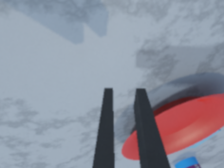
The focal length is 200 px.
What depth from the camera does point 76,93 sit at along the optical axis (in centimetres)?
16.1

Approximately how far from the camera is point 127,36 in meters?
0.130

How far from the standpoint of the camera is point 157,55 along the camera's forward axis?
0.504 feet

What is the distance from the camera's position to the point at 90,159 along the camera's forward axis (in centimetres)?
28.4

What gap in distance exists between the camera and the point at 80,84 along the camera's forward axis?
15.4 centimetres

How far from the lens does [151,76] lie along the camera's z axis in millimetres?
173

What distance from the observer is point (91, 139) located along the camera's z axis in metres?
0.235

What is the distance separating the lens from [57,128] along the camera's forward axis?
195mm

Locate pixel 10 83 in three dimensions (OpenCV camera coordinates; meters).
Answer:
(-0.067, -0.001, 0.132)
